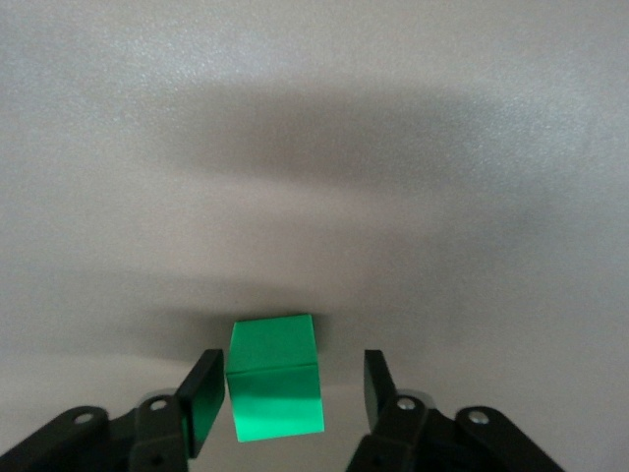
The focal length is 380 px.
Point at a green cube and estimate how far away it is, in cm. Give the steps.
Position in the image: (273, 378)
Endpoints: (266, 319), (280, 437)
Apparent size = sqrt((280 - 266)^2 + (437 - 319)^2) = 119 px
Actual size ≈ 4.6 cm
Depth = focal length * actual size / apparent size = 380 * 4.6 / 119 = 14.7 cm
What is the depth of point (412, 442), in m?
0.092
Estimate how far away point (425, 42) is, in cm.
13.4
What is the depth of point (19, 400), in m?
0.169
